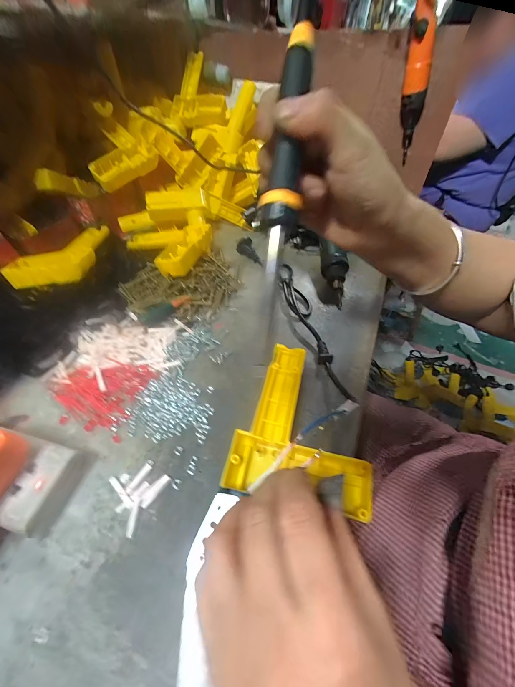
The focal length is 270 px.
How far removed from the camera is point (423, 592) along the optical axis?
0.781ft

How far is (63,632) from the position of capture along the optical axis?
0.176 m

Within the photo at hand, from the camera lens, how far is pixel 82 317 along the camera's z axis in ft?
1.216

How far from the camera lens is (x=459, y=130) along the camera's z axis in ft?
2.475

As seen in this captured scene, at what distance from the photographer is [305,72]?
0.556 feet

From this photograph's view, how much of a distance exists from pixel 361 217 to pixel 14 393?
1.272ft

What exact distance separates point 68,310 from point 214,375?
23.4cm

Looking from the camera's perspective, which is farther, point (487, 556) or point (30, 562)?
point (30, 562)

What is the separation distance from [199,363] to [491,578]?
11.67 inches

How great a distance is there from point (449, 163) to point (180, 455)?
1148 mm

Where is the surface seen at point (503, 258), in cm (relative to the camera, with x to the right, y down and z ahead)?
(24.2, -8.3, 26.2)

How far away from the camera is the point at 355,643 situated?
8.7 centimetres

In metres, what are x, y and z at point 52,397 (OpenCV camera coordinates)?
(-0.224, 0.059, 0.292)

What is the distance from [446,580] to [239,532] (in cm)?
24.5

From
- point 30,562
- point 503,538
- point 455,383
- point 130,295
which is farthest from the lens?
point 455,383

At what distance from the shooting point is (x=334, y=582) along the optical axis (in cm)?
9.8

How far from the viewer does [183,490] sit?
0.233 metres

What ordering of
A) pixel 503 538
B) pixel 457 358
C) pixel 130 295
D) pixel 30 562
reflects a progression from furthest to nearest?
pixel 457 358
pixel 130 295
pixel 30 562
pixel 503 538

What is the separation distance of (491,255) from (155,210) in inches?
19.34

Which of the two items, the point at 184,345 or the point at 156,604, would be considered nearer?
the point at 156,604

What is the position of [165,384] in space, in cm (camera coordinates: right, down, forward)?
(-10.4, 4.6, 30.1)

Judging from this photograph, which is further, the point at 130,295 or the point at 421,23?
the point at 421,23

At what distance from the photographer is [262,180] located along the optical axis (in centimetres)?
19.1
